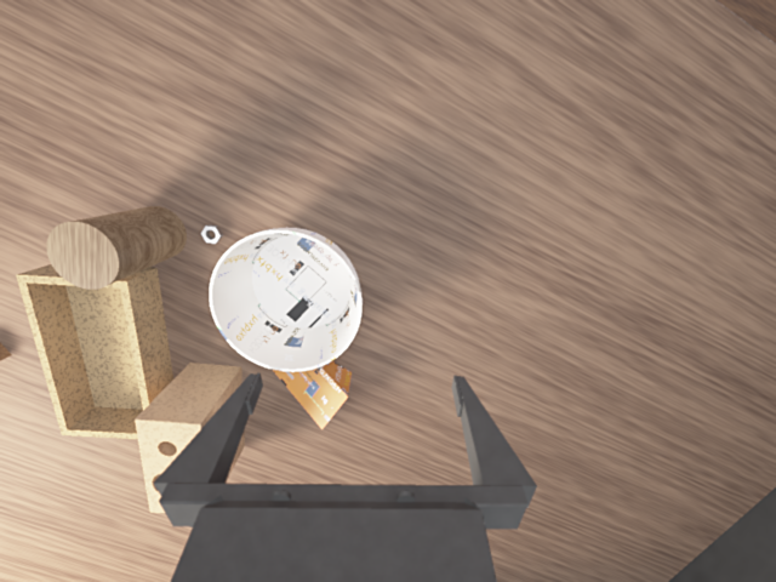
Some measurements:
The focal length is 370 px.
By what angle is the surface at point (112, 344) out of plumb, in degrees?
Roughly 90 deg.
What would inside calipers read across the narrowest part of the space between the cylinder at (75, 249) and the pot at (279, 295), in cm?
Roughly 5 centimeters.
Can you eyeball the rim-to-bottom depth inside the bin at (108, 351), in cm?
Roughly 3 centimeters.
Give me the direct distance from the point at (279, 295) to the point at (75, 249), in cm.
Roughly 14 centimeters.
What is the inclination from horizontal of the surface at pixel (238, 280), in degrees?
Roughly 73 deg.
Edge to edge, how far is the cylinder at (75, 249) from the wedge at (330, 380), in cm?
Roughly 12 centimeters.
